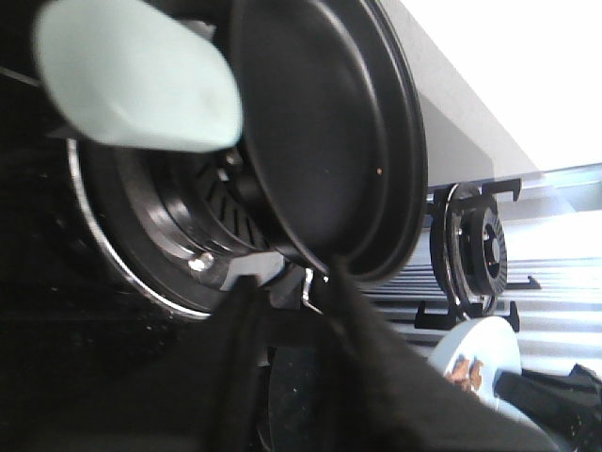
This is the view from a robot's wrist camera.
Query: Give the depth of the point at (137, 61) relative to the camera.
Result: 4.0 inches
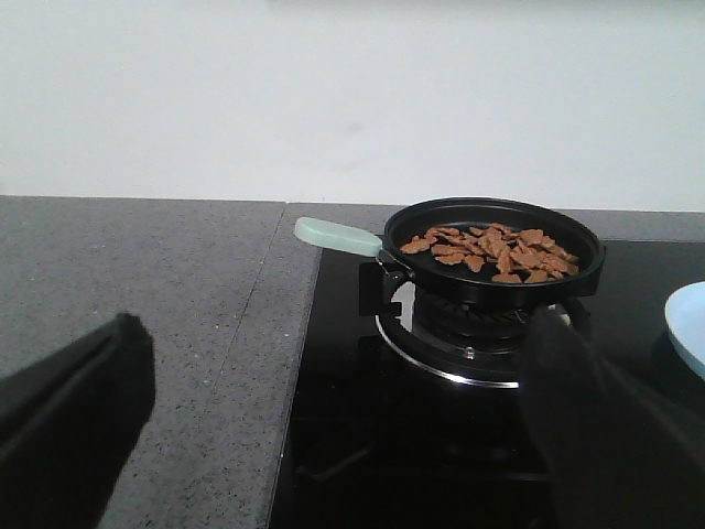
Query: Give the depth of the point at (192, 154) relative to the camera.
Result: 27.7 inches
